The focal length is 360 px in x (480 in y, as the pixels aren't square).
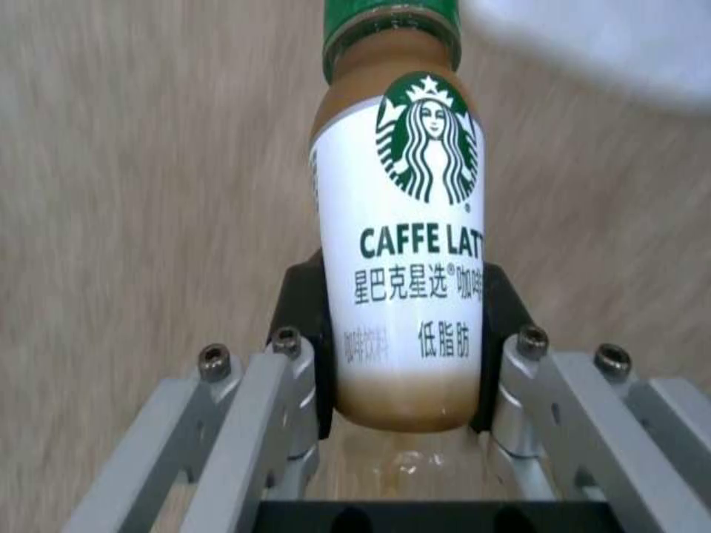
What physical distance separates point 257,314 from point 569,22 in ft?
1.12

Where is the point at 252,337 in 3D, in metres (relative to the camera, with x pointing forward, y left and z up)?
(0.245, 0.069, -0.037)

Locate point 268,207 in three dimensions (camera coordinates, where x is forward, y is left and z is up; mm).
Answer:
(268, 64, 31)

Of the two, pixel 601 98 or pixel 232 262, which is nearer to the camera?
pixel 232 262

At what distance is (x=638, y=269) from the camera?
291mm

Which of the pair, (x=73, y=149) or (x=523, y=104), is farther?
(x=523, y=104)

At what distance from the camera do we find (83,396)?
22.4 centimetres

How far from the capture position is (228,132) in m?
0.28

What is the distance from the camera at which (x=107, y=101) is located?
27.3 centimetres

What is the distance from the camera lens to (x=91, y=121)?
268 mm

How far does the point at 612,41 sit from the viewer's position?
0.34 m

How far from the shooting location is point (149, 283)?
245 millimetres

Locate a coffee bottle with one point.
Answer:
(404, 244)

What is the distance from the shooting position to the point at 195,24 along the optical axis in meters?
0.30

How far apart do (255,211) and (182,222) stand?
5.1 cm

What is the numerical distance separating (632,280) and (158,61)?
39.9 centimetres

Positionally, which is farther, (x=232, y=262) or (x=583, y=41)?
(x=583, y=41)

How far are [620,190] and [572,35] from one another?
117 millimetres
